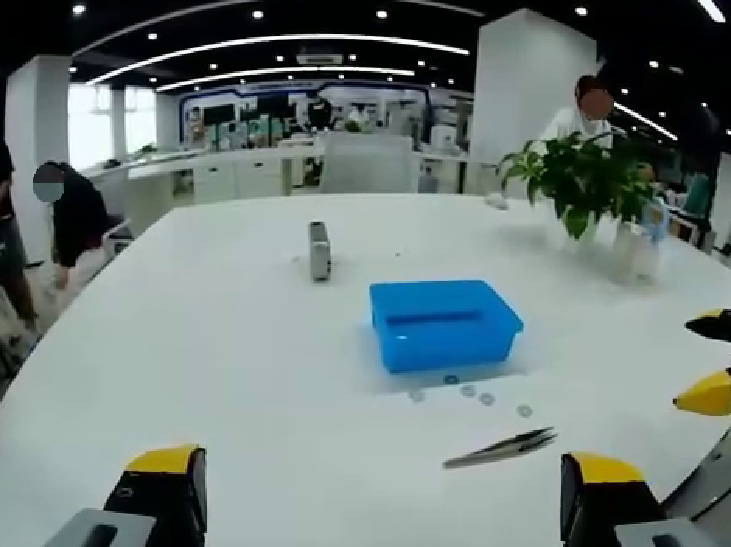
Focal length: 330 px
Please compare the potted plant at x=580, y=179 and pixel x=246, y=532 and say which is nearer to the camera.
Pixel x=246, y=532.
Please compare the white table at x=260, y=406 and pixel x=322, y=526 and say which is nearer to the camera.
Pixel x=322, y=526.
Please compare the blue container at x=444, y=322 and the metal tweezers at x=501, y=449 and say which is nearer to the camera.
The metal tweezers.
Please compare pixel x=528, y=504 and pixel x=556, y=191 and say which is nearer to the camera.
Pixel x=528, y=504.
